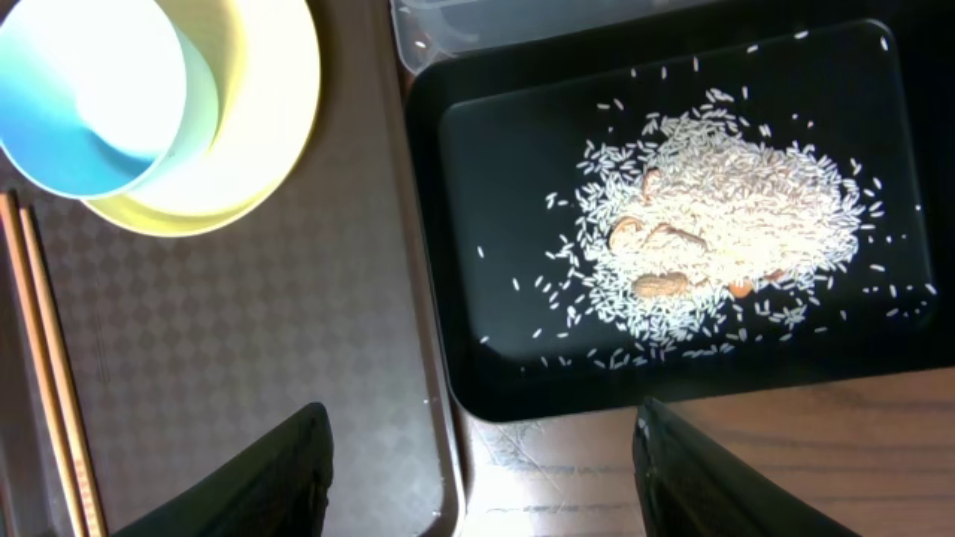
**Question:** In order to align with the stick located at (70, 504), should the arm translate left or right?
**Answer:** left

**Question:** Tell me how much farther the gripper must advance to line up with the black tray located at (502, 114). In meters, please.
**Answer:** roughly 0.219 m

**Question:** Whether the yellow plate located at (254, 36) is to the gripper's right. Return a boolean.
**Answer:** false

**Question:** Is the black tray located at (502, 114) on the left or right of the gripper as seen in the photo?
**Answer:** right

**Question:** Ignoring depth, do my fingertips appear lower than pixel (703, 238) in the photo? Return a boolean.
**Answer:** true

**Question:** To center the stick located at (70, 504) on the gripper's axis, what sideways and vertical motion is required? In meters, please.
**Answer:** left by 0.270 m, down by 0.208 m

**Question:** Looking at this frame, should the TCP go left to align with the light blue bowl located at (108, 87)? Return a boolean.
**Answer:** true

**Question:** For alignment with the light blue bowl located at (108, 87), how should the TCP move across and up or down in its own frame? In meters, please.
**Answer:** left by 0.228 m, up by 0.049 m

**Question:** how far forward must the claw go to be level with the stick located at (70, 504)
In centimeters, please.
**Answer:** roughly 15.2 cm

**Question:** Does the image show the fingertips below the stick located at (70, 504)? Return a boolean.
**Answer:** false

